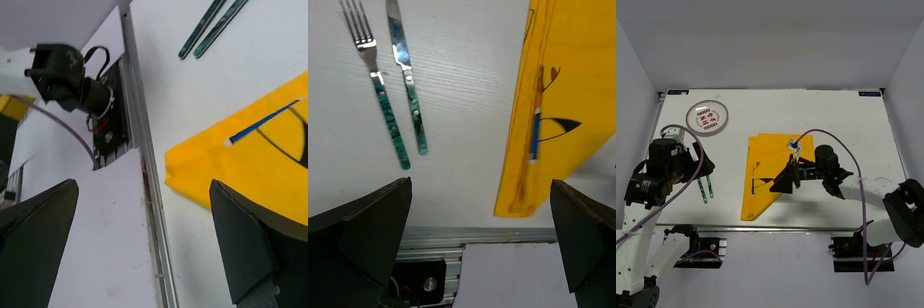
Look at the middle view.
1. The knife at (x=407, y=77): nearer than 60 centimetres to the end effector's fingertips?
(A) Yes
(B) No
(A)
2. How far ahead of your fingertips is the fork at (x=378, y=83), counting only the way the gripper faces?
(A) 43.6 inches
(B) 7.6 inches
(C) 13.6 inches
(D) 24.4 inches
(B)
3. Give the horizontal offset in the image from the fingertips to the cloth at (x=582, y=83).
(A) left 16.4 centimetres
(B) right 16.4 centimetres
(B)
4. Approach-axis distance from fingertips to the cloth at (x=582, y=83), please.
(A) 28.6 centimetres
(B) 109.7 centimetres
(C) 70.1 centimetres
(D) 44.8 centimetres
(A)
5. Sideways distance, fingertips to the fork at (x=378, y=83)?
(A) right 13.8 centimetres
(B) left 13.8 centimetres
(B)
